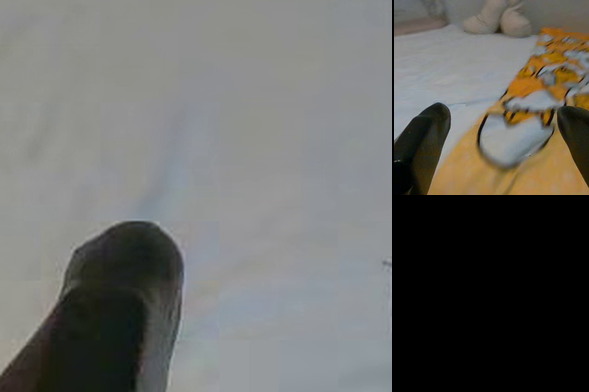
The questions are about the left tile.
distance camera pixel (231,179)
Reply in plain English.
It's roughly 53.4 cm from the lens.
how far is it the white sheet at pixel (238,119) to pixel (231,179)
Reply in plain English.
They're about 9.3 cm apart.
Less than 100 cm from the camera: is that where pixel (374,143) is? (Y/N)
Y.
Work out how far the white sheet at pixel (238,119) is from the camera's viewpoint. Reply in plain English.
Looks like 61.2 cm.
So how far is pixel (206,212) from pixel (374,143)? Reply in plain English.
Roughly 15.9 cm in a straight line.
